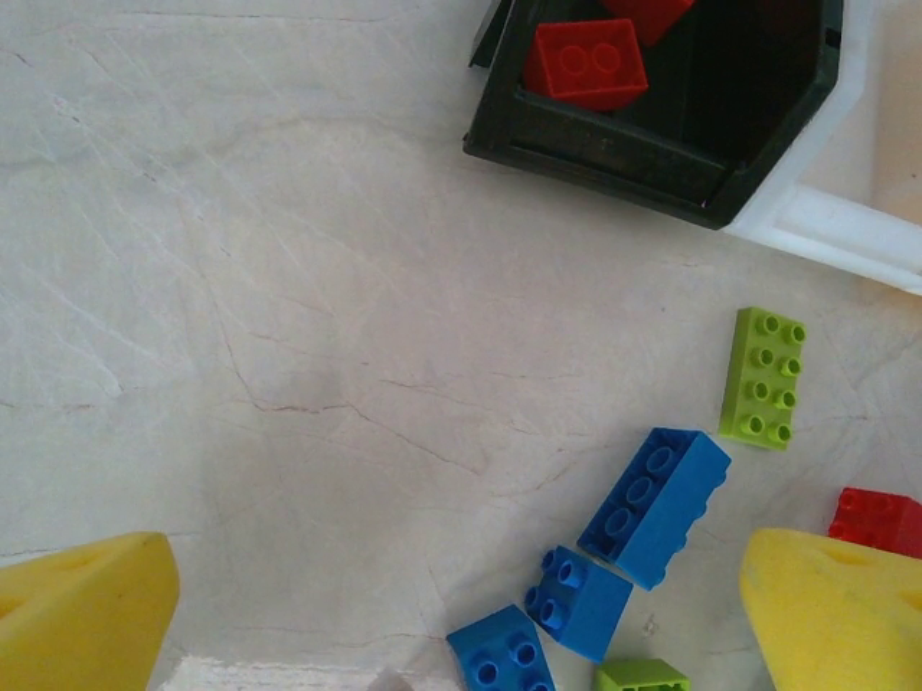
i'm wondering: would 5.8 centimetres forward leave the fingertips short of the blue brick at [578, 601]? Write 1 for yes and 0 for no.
1
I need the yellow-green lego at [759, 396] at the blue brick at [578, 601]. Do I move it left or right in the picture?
left
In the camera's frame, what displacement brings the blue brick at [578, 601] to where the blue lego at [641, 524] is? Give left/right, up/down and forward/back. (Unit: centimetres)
right 2.7 centimetres; up 2.5 centimetres; forward 1.0 centimetres
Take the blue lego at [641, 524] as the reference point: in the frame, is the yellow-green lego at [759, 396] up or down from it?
up
